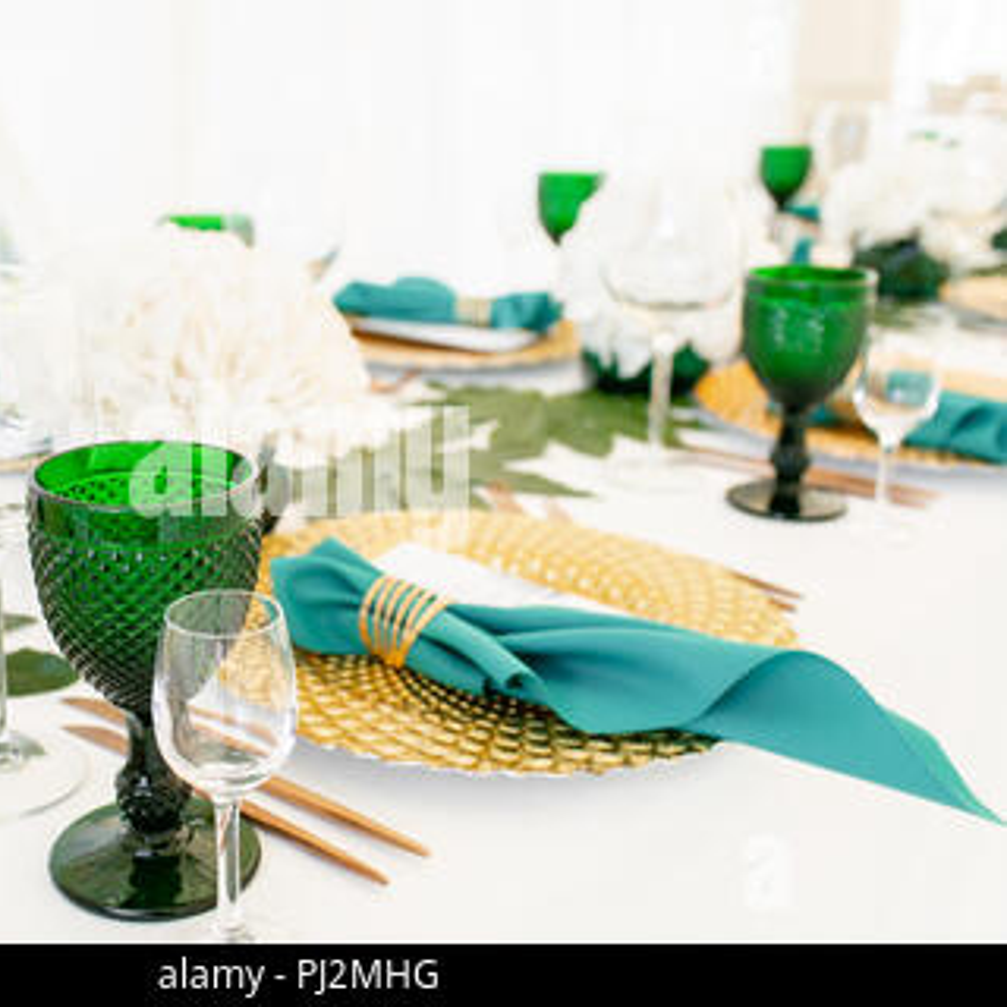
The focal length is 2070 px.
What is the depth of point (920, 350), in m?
1.248
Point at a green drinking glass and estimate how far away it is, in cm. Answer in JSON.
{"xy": [111, 637], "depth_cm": 83.4}
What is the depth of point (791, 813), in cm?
90.6
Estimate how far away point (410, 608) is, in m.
0.993
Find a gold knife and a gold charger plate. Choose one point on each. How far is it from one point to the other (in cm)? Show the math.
Gold knife: at (281, 788), depth ≈ 91.7 cm
Gold charger plate: at (511, 725), depth ≈ 94.8 cm
Offset in the image plane ≈ 10.8 cm
Depth offset = 94.8 - 91.7 = 3.1 cm
Straight-line distance = sqrt(offset in the image plane^2 + depth offset^2) = sqrt(10.8^2 + 3.1^2) = 11.2 cm
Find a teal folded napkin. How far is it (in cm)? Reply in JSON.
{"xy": [637, 678], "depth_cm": 94.2}
